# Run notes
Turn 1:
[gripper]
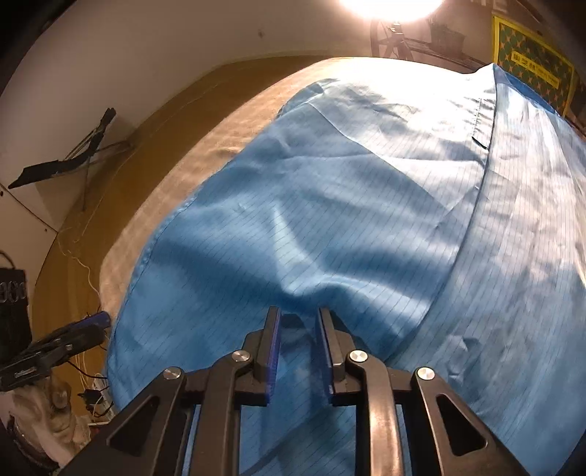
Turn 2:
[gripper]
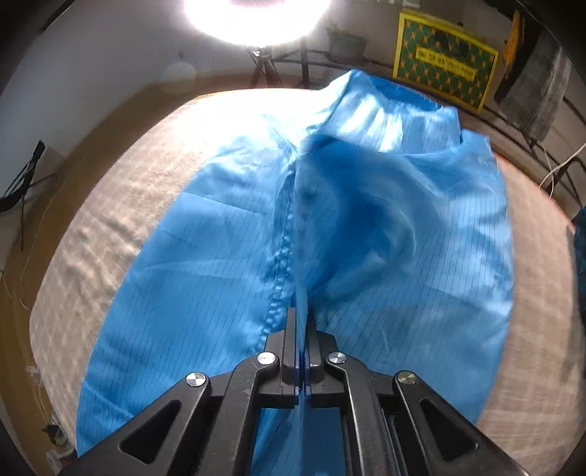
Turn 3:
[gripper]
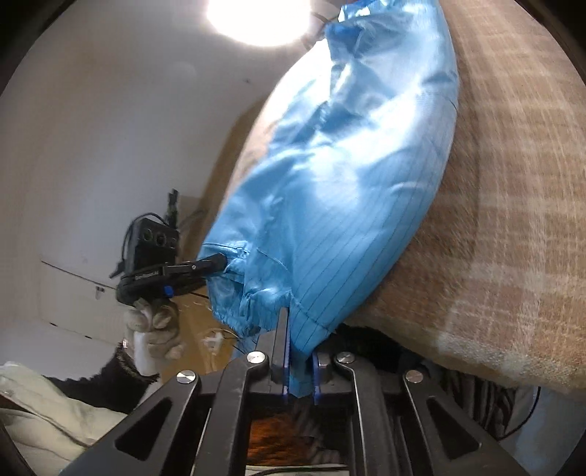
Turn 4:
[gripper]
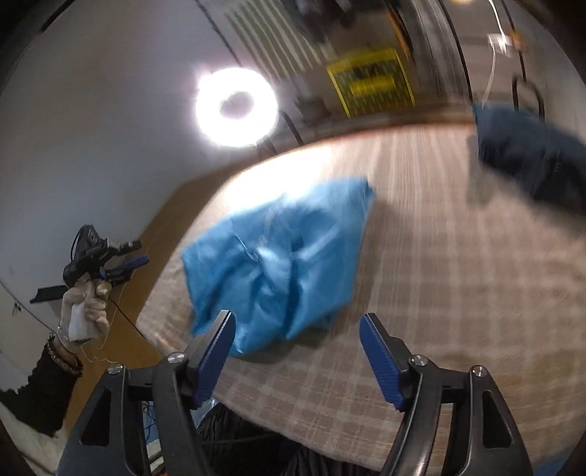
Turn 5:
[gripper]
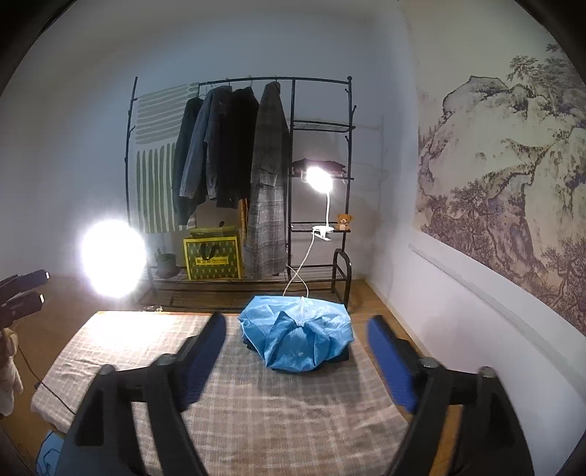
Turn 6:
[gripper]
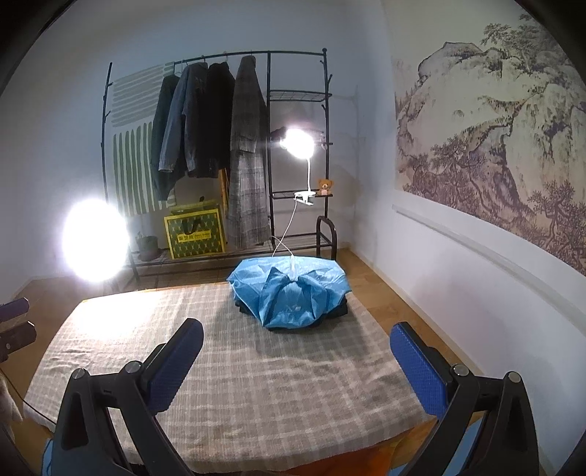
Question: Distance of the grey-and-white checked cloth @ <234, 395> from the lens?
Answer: 401mm

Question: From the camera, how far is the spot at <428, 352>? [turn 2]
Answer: 114mm

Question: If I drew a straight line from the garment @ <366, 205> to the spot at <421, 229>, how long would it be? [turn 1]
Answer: 40mm

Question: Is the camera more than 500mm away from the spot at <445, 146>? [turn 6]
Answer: Yes

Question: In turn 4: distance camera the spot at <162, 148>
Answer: 2140mm

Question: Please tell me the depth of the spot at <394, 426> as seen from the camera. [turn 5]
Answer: 396mm

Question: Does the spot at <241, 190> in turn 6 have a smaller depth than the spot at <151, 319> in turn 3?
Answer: No

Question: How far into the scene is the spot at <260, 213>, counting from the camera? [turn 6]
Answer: 1169mm

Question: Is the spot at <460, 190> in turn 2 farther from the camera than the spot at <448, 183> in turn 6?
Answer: No

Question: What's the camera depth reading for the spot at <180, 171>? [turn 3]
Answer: 2176mm

